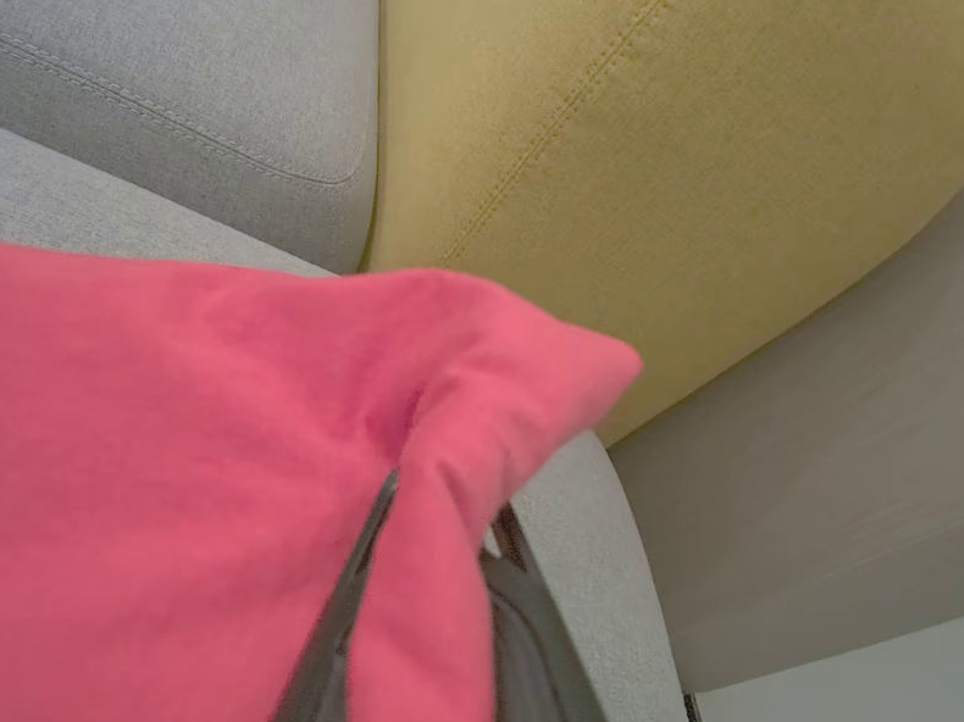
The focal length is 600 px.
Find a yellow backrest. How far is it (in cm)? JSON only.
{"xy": [651, 129], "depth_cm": 33.9}
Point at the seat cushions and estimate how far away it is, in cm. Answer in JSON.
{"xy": [140, 56], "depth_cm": 37.5}
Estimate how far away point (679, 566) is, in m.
0.528
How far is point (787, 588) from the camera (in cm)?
45.3
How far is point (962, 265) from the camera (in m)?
0.408
